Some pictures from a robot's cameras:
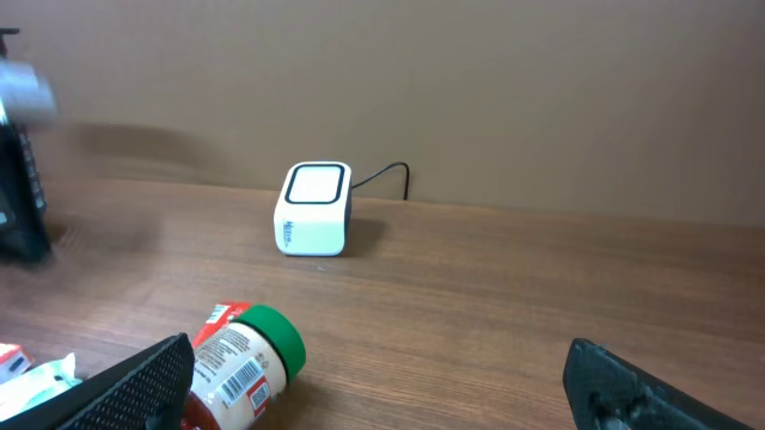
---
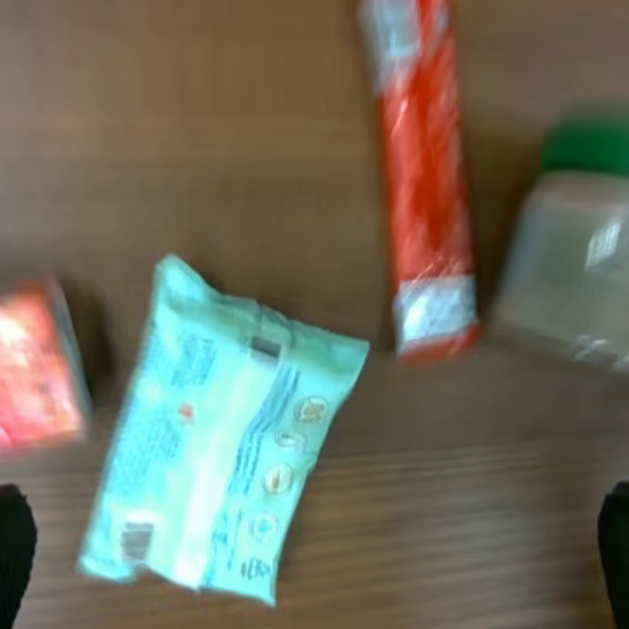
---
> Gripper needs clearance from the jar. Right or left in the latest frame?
Left
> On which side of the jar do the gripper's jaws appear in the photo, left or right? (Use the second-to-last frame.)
Right
